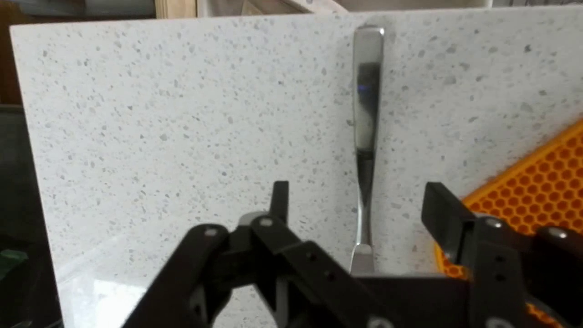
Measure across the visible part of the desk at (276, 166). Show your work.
Actual span: about 31.4 cm
Endpoints: (36, 177), (520, 156)
Apparent span = sqrt((520 - 36)^2 + (177 - 156)^2) = 484 px
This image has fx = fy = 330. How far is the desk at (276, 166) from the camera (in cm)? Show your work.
Distance from the camera = focal length * actual span / apparent span = 330 * 31.4 / 484 = 21.4 cm
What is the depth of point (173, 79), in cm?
20.3
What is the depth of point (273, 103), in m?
0.19
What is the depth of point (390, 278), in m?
0.10
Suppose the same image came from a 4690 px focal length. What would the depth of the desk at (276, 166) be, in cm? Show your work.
Distance from the camera = focal length * actual span / apparent span = 4690 * 31.4 / 484 = 304.3 cm
